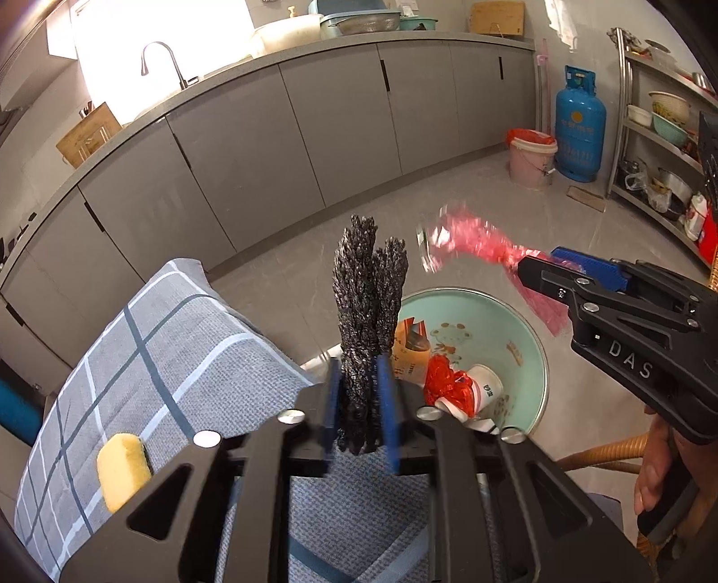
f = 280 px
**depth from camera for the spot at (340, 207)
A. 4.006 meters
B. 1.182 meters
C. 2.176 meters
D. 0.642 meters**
B

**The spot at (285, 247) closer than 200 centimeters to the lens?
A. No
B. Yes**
B

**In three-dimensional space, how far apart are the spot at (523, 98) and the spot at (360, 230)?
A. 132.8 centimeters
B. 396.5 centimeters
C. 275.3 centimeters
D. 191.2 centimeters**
D

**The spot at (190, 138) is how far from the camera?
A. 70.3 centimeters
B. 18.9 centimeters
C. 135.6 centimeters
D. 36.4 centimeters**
A

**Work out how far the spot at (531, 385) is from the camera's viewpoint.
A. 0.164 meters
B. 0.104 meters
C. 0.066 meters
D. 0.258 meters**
D

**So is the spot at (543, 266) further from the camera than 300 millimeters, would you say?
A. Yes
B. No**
B

